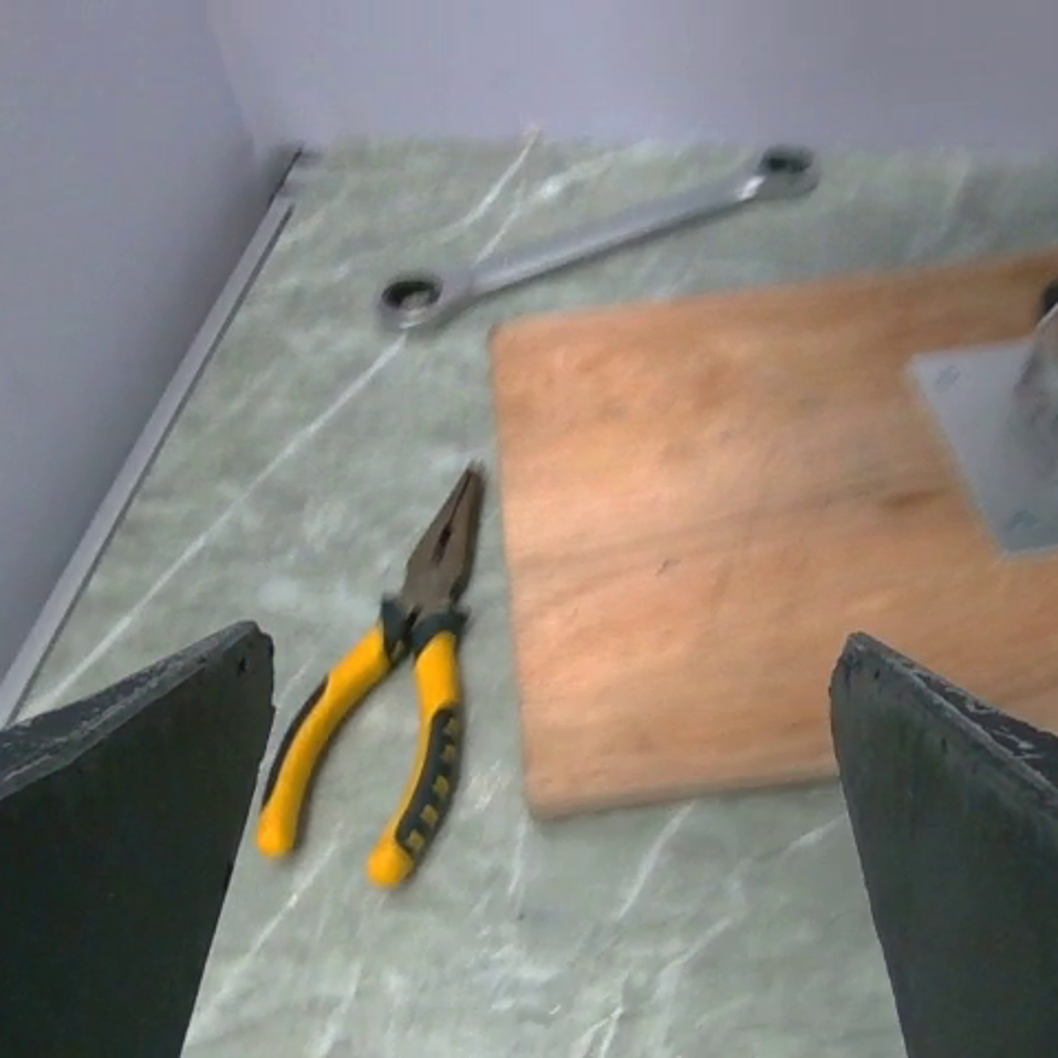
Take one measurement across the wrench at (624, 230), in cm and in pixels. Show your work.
Actual span ≈ 23.2 cm
Endpoints: (380, 314), (816, 165)
Span in pixels = sqrt((816 - 380)^2 + (314 - 165)^2) = 461 px
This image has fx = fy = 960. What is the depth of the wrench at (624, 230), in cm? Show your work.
Distance from the camera = focal length * actual span / span in pixels = 960 * 23.2 / 461 = 48.3 cm
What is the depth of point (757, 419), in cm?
37.6
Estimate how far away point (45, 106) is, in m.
0.376
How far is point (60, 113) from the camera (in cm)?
38.5
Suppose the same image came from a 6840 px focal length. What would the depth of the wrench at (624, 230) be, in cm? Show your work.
Distance from the camera = focal length * actual span / span in pixels = 6840 * 23.2 / 461 = 344.2 cm
